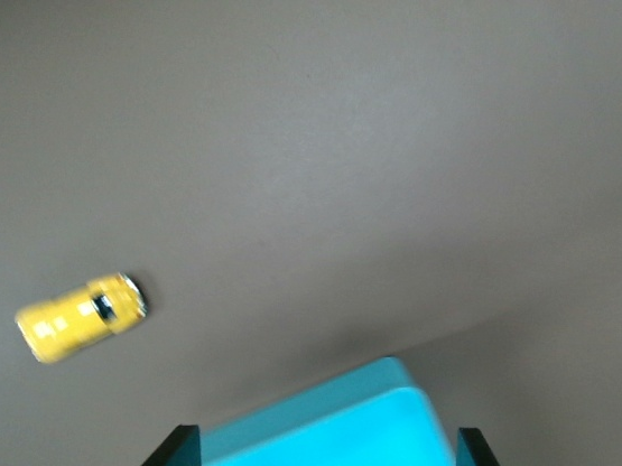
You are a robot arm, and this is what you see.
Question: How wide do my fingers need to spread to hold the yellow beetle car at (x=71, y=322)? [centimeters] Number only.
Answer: 4.9

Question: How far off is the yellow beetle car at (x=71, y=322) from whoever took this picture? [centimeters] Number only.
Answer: 36.6

